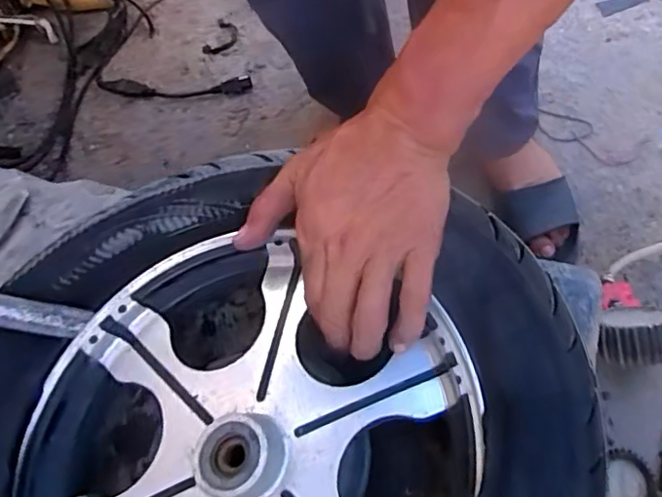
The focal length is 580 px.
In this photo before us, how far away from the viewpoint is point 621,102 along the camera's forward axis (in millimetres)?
874

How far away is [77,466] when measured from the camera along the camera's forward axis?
1.341 feet

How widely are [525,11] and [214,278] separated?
0.881ft

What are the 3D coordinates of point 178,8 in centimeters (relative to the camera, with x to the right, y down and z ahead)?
(-28.3, -46.6, 113.6)

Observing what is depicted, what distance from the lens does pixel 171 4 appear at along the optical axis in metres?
1.147

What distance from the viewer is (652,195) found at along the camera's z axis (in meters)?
0.797

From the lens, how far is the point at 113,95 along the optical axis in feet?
3.582

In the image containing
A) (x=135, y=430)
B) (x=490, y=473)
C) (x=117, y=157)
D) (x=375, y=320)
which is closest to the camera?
(x=490, y=473)

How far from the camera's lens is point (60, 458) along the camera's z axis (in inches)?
15.89

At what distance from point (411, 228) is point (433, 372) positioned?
87 millimetres

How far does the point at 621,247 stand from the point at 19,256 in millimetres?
709

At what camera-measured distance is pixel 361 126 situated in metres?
0.363

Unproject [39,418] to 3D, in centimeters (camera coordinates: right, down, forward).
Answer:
(-16.4, 9.5, 39.8)

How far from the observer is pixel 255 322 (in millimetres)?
455

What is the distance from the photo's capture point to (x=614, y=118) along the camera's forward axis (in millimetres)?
858

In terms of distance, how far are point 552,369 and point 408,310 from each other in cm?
8.7

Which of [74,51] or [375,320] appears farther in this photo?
[74,51]

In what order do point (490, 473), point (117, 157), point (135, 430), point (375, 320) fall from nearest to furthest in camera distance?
point (490, 473) → point (375, 320) → point (135, 430) → point (117, 157)

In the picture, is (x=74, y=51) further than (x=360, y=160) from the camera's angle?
Yes

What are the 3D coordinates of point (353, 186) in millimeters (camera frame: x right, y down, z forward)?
(15, -38, 351)

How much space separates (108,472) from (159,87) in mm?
777

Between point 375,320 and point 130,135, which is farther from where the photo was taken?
point 130,135

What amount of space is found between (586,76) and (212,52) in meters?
0.675
